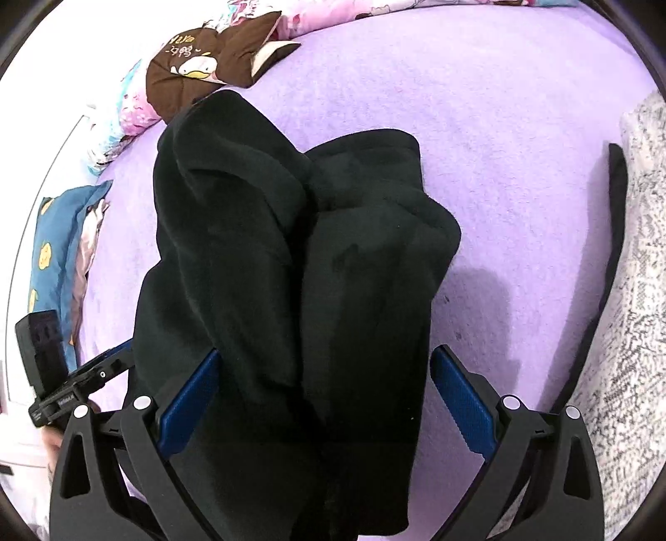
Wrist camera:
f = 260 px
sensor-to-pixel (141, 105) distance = 50.6 centimetres
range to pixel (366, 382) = 11.0 centimetres
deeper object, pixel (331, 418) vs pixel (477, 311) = pixel (477, 311)
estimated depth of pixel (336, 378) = 11.0 centimetres
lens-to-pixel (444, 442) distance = 11.8 centimetres
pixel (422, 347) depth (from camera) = 11.8 centimetres
